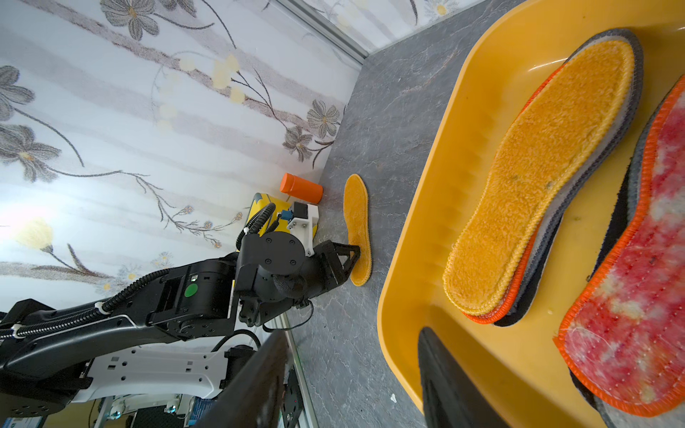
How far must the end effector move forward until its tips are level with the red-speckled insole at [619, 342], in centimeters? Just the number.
3.9
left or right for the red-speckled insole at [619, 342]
right
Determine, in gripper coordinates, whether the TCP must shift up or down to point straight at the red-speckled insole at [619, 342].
down
